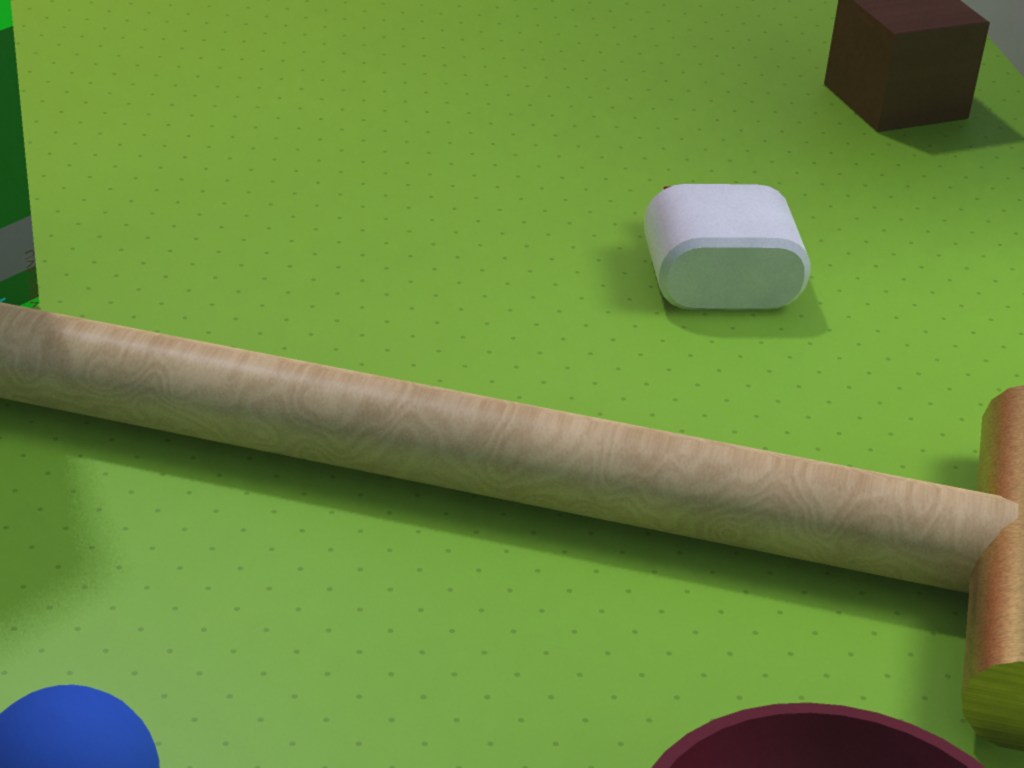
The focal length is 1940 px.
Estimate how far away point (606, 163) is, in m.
0.649
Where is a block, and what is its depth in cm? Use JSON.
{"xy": [906, 60], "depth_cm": 66.5}
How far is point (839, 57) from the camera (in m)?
0.694
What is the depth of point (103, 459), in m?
0.503
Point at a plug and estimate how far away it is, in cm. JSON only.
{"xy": [725, 247], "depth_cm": 56.4}
